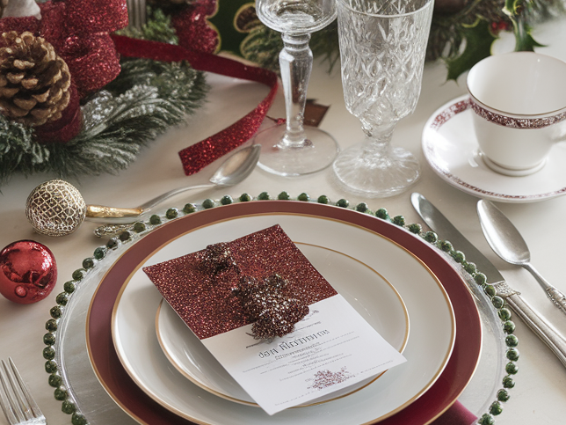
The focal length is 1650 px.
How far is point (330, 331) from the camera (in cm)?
106.4
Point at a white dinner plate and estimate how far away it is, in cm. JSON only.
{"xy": [324, 412], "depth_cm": 101.1}
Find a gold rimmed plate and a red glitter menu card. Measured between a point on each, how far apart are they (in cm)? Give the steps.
Gold rimmed plate: pixel (343, 282), depth ~ 111.2 cm
Red glitter menu card: pixel (273, 319), depth ~ 106.0 cm
Offset across the image ~ 5.1 cm
Depth offset = 111.2 - 106.0 = 5.2 cm
Straight-line distance = sqrt(offset across the image**2 + depth offset**2) = sqrt(5.1**2 + 5.2**2) = 7.3 cm
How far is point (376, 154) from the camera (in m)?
1.27
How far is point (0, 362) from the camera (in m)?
1.09
